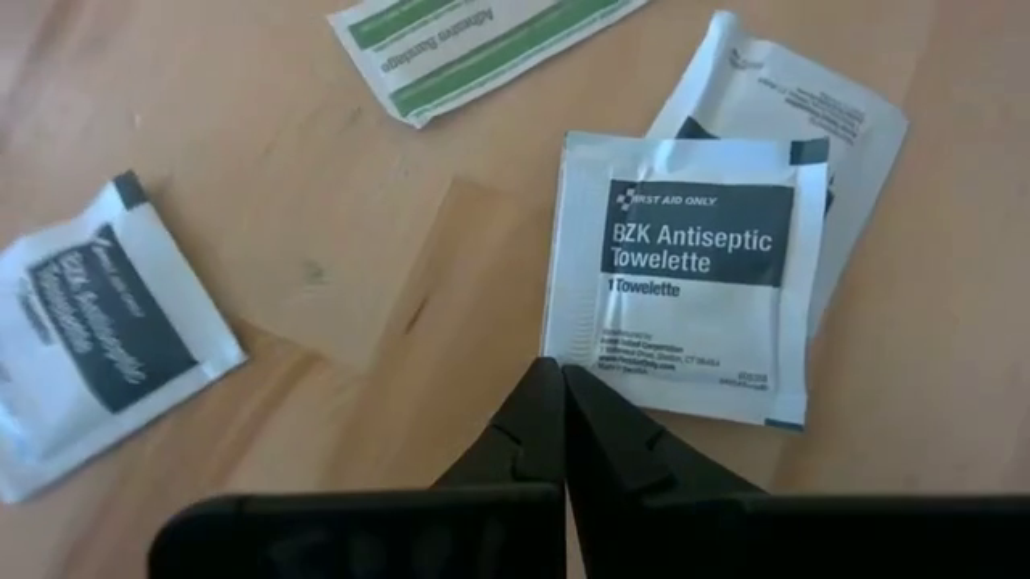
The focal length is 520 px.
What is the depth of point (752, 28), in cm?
11.4
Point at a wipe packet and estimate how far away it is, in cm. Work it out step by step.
Pixel: (688, 222)
Edge pixels: (670, 408), (696, 141)
Span in the image = sqrt((696 - 670)^2 + (408 - 141)^2) = 268 px
Physical span: about 5.5 cm
Distance = focal length * physical span / span in the image = 520 * 5.5 / 268 = 10.7 cm
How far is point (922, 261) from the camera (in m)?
0.11
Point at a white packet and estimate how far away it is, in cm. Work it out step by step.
Pixel: (116, 335)
Edge pixels: (11, 244), (128, 433)
Span in the image = sqrt((128 - 11)^2 + (433 - 244)^2) = 222 px
Physical span: about 4.9 cm
Distance = focal length * physical span / span in the image = 520 * 4.9 / 222 = 11.5 cm
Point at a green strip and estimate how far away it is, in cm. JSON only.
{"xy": [456, 74], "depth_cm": 11.4}
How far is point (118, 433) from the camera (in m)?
0.11
